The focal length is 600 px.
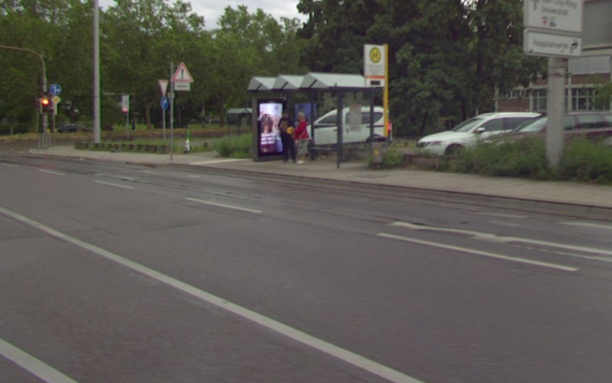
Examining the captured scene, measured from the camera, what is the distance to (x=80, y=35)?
55.3 metres

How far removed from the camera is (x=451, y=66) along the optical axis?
42086 mm

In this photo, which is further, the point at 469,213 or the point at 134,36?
the point at 134,36

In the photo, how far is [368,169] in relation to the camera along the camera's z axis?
55.9 ft

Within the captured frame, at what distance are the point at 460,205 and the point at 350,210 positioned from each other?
6.94 ft

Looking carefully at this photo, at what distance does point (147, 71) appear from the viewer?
61.2 meters

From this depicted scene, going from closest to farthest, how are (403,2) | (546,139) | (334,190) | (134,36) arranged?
(546,139)
(334,190)
(403,2)
(134,36)

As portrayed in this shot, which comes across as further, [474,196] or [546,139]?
[546,139]

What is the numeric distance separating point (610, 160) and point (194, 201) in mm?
8733

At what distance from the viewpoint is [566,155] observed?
12.6 m

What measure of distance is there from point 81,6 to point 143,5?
7386mm

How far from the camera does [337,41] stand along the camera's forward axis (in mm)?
52782

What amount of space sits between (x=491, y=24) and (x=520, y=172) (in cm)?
3153

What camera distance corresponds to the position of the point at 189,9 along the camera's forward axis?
225 feet

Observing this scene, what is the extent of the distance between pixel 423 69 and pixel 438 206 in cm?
3134

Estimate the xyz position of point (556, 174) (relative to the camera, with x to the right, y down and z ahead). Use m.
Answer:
(5.38, -0.32, 12.40)

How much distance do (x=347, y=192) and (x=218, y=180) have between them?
5866mm

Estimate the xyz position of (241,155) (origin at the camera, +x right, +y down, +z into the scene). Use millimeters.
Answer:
(-2389, -1371, 23410)

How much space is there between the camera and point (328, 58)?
48.0 metres

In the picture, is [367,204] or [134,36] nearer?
[367,204]

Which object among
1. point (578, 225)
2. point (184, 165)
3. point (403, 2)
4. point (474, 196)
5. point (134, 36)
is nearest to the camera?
point (578, 225)

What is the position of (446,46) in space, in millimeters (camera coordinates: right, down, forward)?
(10160, -10137, 41831)

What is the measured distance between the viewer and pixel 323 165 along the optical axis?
1975 centimetres
